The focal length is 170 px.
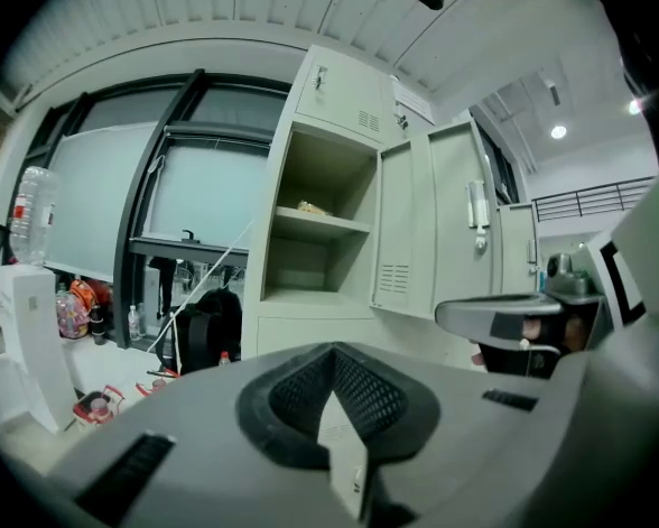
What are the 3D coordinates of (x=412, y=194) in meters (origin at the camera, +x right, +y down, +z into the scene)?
(0.184, -0.153, 0.334)

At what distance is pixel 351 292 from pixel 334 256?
0.211 m

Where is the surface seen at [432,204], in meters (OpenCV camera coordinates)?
(0.205, -0.118, 0.296)

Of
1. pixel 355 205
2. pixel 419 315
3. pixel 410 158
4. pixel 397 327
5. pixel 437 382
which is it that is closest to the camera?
pixel 437 382

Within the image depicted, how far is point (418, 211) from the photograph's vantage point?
32.1 centimetres

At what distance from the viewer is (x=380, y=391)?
0.215 feet

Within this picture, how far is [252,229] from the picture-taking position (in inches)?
11.85

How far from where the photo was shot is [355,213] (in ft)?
1.823

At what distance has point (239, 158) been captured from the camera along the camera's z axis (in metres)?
0.964

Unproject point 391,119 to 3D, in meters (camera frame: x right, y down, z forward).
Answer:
(0.205, -0.478, 0.434)

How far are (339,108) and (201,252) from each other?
97.2cm

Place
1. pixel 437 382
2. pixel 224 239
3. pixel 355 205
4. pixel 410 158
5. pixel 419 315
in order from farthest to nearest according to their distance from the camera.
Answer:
pixel 224 239
pixel 355 205
pixel 410 158
pixel 419 315
pixel 437 382

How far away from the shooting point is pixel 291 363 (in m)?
0.079

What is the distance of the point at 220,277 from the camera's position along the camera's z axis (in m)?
1.016

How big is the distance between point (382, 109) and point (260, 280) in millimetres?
635

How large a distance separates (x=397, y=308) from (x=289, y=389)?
0.313 meters

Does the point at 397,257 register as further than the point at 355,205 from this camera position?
No

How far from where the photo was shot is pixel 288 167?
549mm

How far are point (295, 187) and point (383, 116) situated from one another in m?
0.463

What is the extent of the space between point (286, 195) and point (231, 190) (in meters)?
0.542

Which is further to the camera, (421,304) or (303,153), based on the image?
(303,153)

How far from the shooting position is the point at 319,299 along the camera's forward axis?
422 mm
